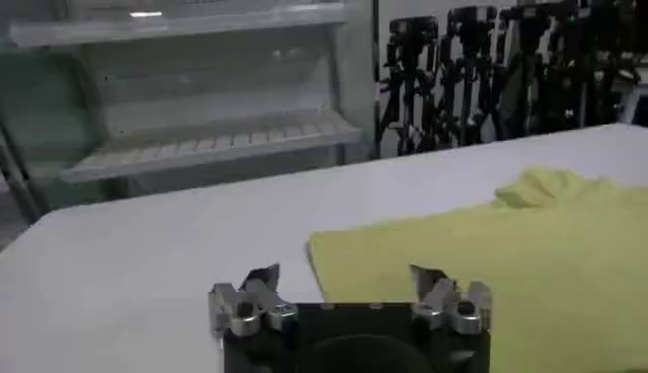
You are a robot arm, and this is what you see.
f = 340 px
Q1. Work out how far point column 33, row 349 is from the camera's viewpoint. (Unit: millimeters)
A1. approximately 299 millimeters

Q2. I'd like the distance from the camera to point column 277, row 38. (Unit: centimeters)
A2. approximately 129.9 centimeters

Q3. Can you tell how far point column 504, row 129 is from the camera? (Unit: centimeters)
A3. approximately 152.1 centimeters

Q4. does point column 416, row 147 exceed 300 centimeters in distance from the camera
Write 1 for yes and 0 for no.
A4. 0

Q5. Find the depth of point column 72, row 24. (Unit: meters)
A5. approximately 0.854 meters

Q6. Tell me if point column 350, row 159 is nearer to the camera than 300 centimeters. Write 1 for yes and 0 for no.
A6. 1

